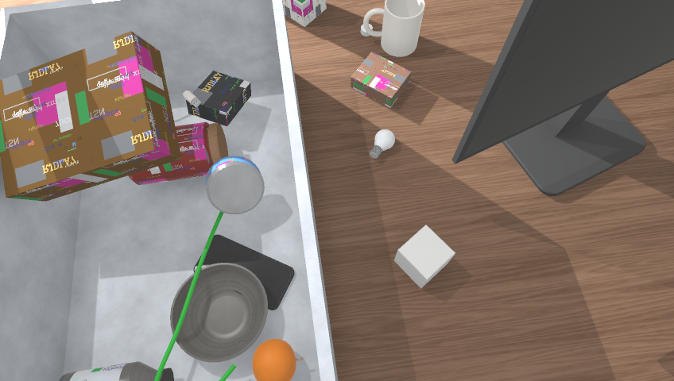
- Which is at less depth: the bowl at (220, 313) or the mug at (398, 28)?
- The bowl.
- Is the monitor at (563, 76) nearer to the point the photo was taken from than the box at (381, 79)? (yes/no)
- Yes.
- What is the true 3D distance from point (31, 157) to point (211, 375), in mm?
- 373 mm.
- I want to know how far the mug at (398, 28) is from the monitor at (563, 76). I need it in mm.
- 355 mm.
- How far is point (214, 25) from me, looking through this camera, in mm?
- 704 mm.
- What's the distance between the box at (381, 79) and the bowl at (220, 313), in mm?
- 483 mm.
